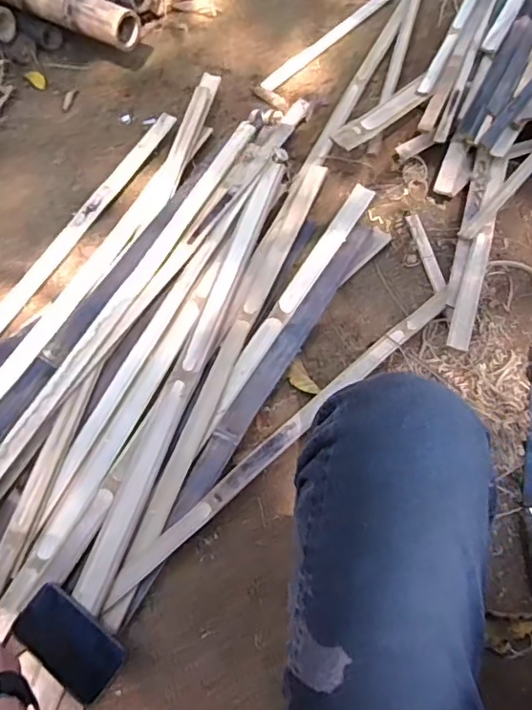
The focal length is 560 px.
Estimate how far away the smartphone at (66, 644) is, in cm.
70.7
